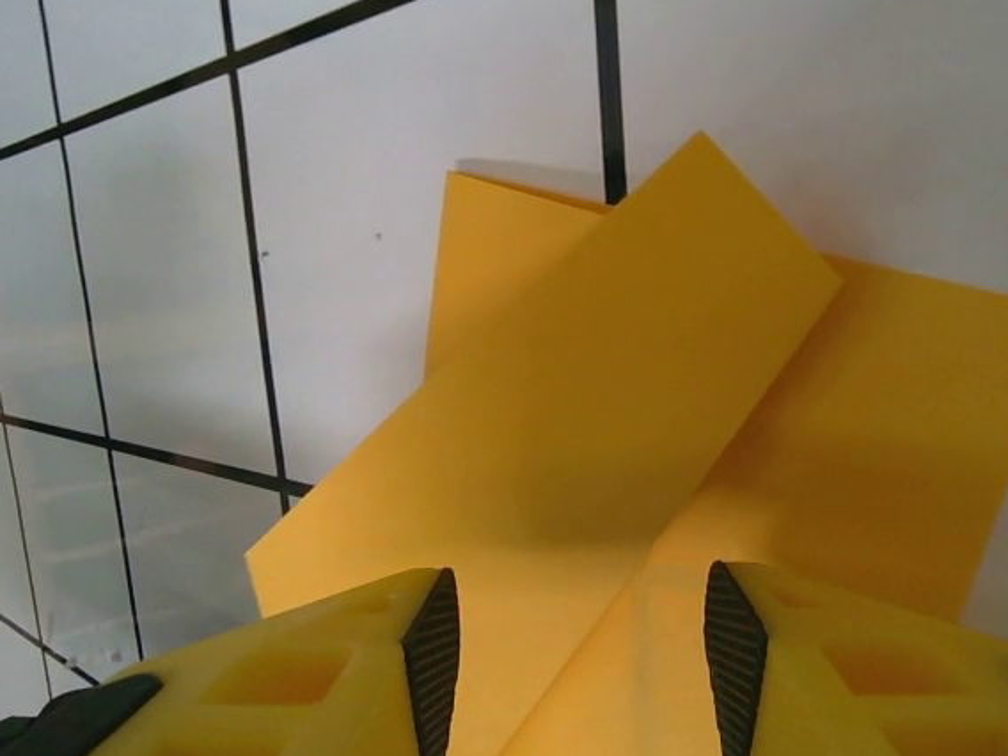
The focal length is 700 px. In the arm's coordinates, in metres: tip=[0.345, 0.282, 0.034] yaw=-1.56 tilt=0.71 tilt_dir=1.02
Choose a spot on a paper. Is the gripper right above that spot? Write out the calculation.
Paper: at (622, 389)
Where the gripper would land: (636, 565)
Gap right in the image: about -0.002 m
Gap up in the image: about 0.026 m
Image right, in the arm's axes = (cos(yaw), sin(yaw)) = (cos(-1.56), sin(-1.56)) = (0.011, -1.000)
Image up, in the arm's axes = (-sin(yaw), cos(yaw)) = (1.000, 0.011)
Move = gap right * image right + gap up * image up = -0.002 * (0.011, -1.000) + 0.026 * (1.000, 0.011) = (0.026, 0.002) m
New position = tip + move = (0.345, 0.282) + (0.026, 0.002) = (0.371, 0.284) m
Length of the move = sqrt(0.026^2 + 0.002^2) = 0.026 m
Lined up (within 0.02 m)? 0.026 >= 0.02, so no
